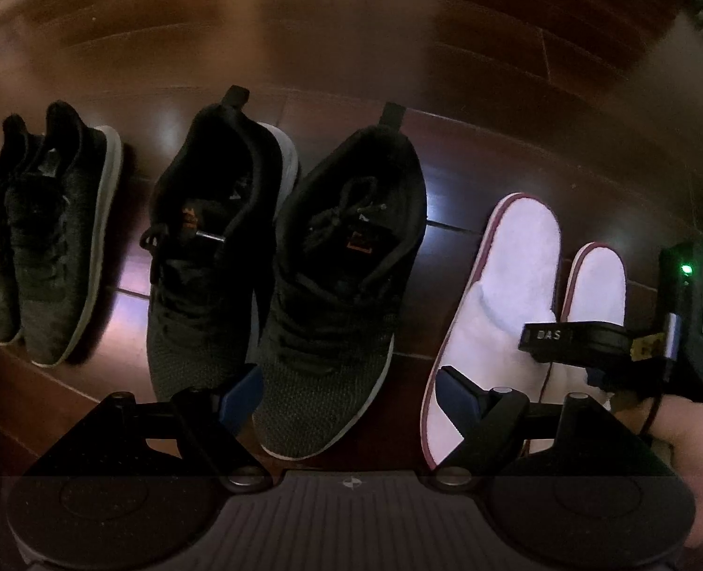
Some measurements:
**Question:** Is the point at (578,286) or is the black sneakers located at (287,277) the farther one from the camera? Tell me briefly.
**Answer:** I'd go with the point at (578,286).

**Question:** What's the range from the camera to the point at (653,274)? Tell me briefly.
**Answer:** 326 millimeters, roughly.

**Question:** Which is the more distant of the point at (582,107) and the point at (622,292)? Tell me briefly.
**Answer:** The point at (582,107), it's more distant.

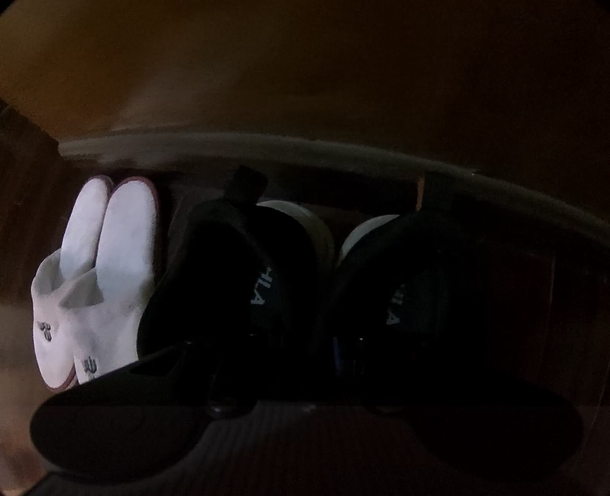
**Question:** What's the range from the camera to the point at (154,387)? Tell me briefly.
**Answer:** 57 millimeters, roughly.

